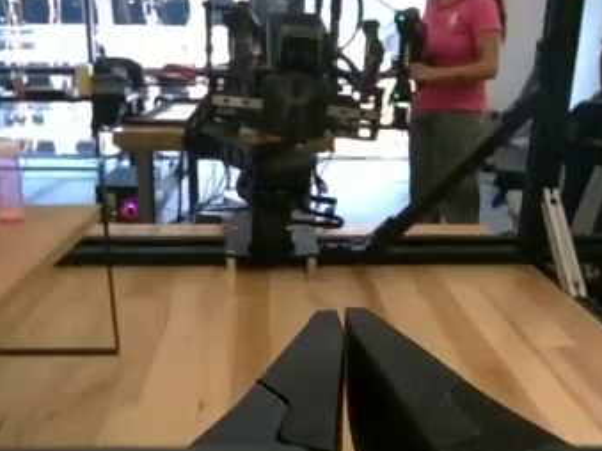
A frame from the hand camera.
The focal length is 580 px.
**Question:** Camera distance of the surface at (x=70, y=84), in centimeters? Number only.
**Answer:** 403.6

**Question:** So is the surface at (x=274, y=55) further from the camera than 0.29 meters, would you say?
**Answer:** Yes

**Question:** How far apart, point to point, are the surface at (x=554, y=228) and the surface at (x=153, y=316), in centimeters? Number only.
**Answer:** 52.5

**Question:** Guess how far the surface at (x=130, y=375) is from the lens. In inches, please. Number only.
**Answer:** 20.1

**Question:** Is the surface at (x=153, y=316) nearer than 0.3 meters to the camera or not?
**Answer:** No

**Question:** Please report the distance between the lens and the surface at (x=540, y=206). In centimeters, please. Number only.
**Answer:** 79.2

